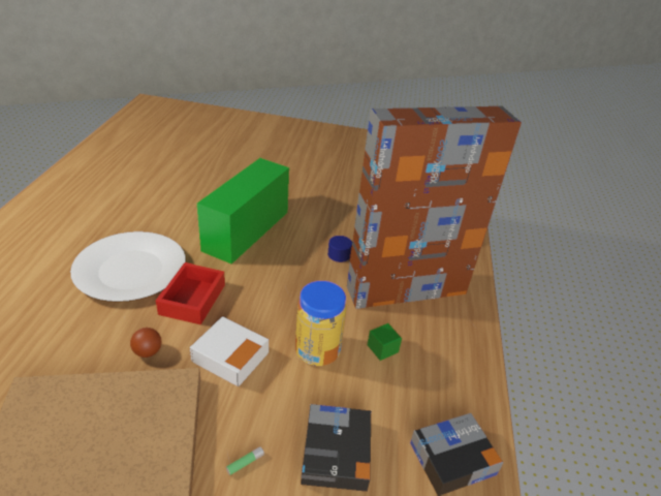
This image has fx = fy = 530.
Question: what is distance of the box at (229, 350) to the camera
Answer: 71.1 centimetres.

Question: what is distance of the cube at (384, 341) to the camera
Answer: 74.0 centimetres.

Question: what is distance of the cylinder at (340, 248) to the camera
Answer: 90.5 centimetres.

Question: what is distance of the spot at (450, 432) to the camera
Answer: 63.8 centimetres.

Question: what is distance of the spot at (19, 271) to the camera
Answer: 84.1 centimetres.

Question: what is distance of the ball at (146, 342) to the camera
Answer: 70.5 centimetres.

